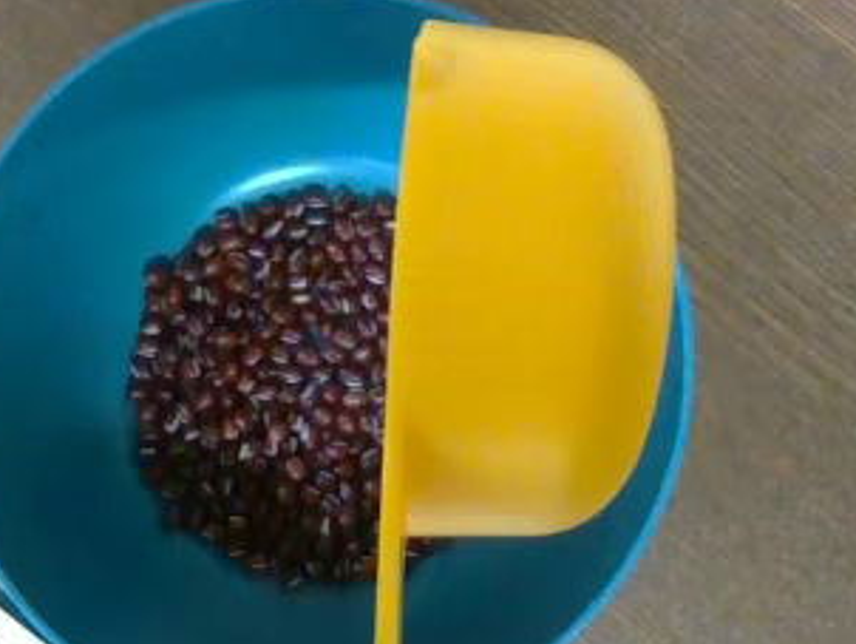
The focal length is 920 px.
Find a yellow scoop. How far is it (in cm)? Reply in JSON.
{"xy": [531, 279], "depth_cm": 9.9}
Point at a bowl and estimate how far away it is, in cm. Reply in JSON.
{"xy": [46, 304], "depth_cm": 23.5}
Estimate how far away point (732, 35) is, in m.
0.316
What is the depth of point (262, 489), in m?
0.258
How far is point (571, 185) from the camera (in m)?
0.101
